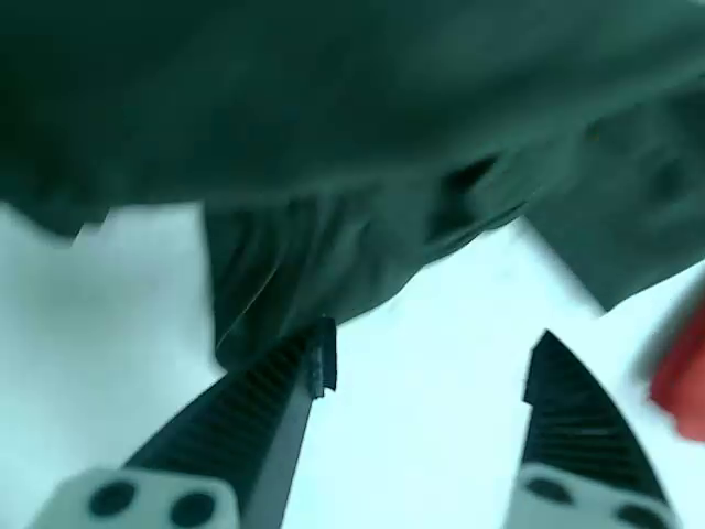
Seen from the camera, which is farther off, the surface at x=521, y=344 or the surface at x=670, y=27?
the surface at x=521, y=344
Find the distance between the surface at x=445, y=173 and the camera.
18.8 centimetres
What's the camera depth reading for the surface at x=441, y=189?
19.0 centimetres
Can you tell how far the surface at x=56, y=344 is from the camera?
21.7 centimetres
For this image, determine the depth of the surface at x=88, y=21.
17.1 centimetres
